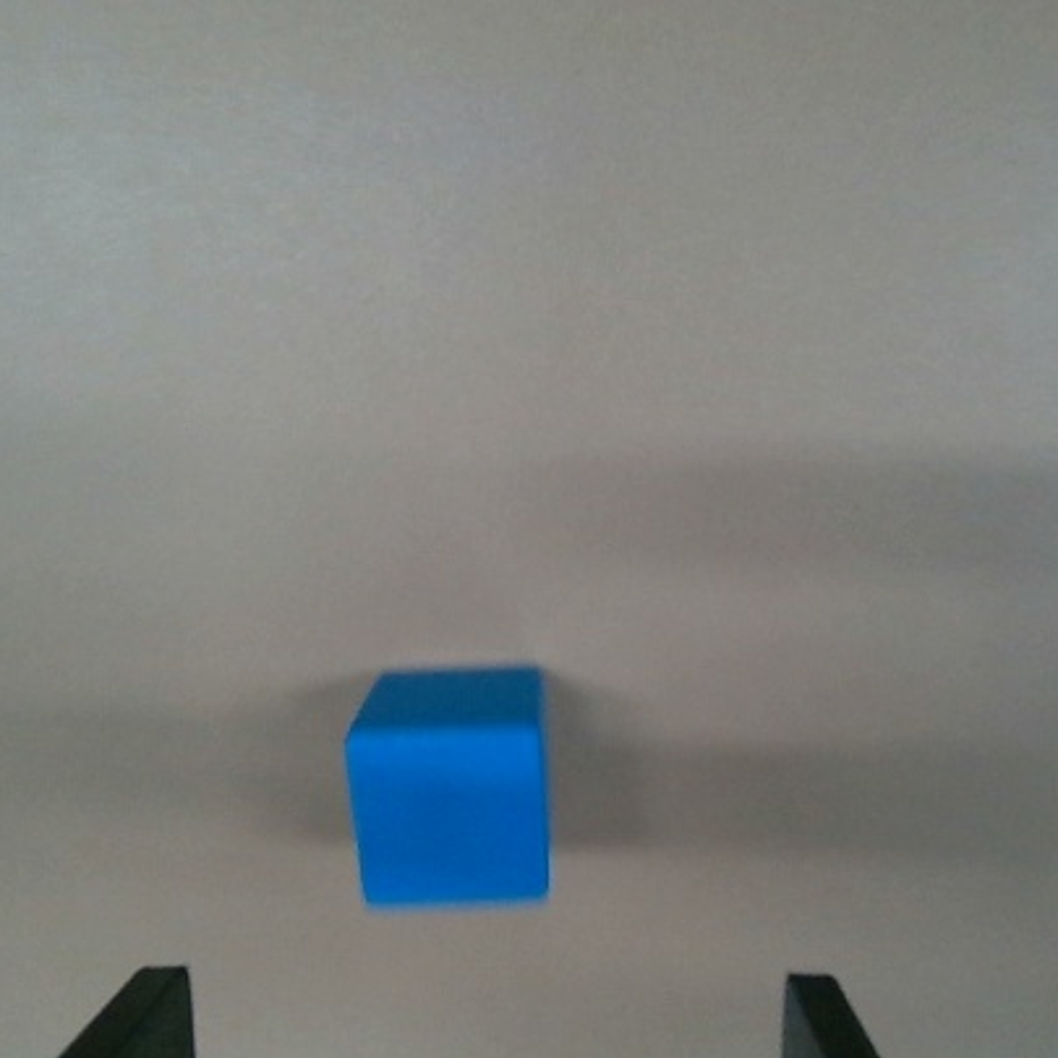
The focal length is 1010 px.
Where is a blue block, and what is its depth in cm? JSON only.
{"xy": [445, 745], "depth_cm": 25.3}
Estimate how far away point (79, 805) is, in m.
0.31
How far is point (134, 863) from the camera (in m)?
0.32
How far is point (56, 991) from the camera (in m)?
0.33
